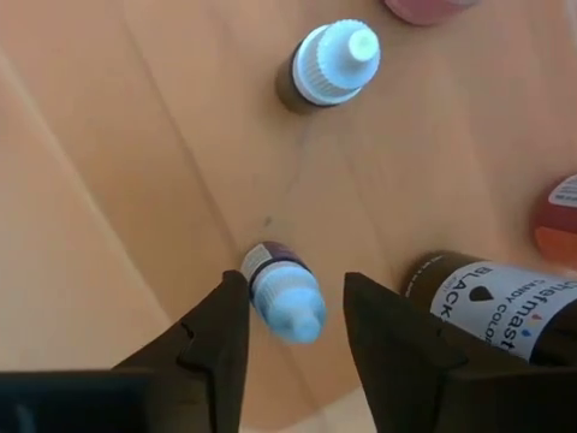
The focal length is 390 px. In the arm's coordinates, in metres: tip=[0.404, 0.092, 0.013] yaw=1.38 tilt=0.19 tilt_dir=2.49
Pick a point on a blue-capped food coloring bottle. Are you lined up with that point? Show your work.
Blue-capped food coloring bottle: at (283, 295)
Where the gripper would land: (297, 286)
Error right in the image ≈ -0.007 m
Error up in the image ≈ 0.005 m (measured in the arm's xy plane; from this camera angle, the point appears below the landing spot)
Image right, in the arm's axes = (cos(yaw), sin(yaw)) = (cos(1.38), sin(1.38)) = (0.190, 0.982)
Image up, in the arm's axes = (-sin(yaw), cos(yaw)) = (-0.982, 0.190)
Move = error right × image right + error up × image up = -0.007 × (0.190, 0.982) + 0.005 × (-0.982, 0.190) = (-0.006, -0.006) m
Target = tip + move = (0.404, 0.092) + (-0.006, -0.006) = (0.398, 0.086) m
Length of the move = √((-0.006)² + (-0.006)²) = 0.008 m
Lined up (within 0.02 m)? 0.008 < 0.02, so yes
